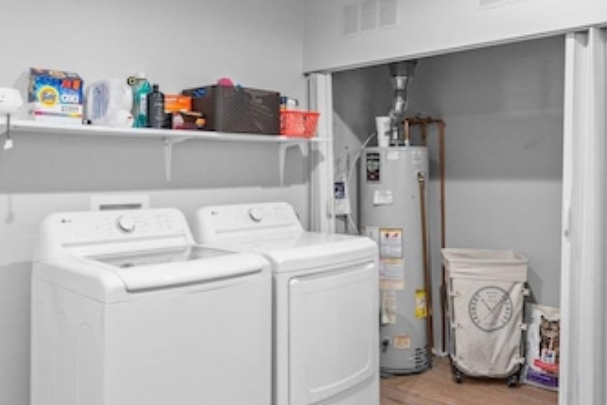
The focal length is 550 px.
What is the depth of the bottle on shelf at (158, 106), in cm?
254.9
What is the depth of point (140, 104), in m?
2.541
